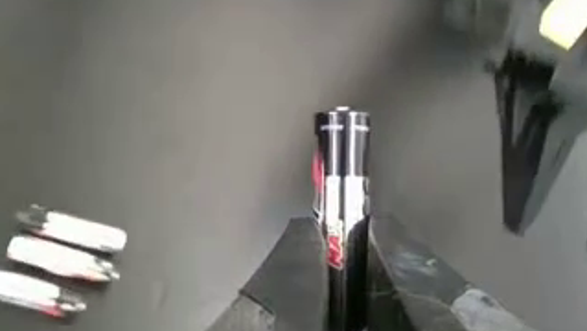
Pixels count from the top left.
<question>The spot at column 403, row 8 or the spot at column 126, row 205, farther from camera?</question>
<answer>spot at column 403, row 8</answer>
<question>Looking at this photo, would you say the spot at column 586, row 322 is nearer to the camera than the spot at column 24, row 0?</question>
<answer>no</answer>
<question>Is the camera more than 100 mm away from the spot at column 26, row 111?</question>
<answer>yes</answer>
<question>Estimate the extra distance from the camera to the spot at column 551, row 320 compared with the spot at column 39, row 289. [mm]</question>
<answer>111</answer>
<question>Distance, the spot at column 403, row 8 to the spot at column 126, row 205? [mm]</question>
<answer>251</answer>
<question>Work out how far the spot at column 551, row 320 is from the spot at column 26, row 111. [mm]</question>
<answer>343</answer>
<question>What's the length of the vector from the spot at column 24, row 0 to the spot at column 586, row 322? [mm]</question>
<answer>406</answer>
